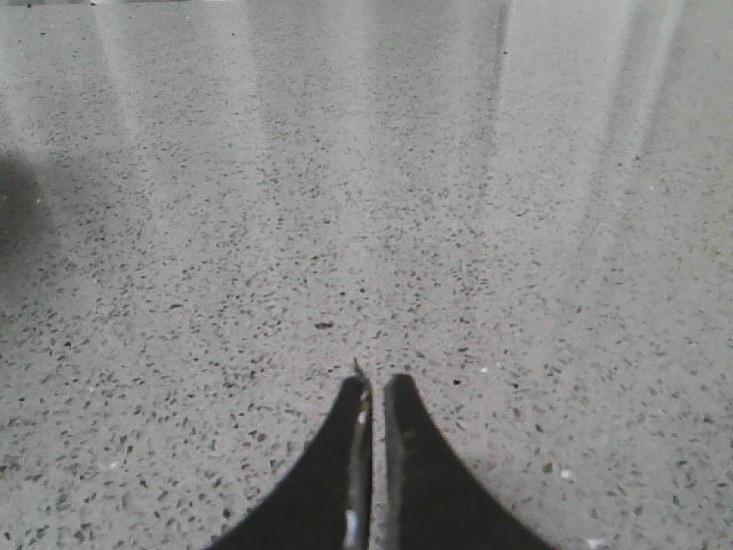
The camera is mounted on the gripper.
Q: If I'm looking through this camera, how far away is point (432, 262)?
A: Approx. 22.4 centimetres
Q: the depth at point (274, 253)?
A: Approx. 23.0 centimetres
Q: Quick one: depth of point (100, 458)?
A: Approx. 15.3 centimetres
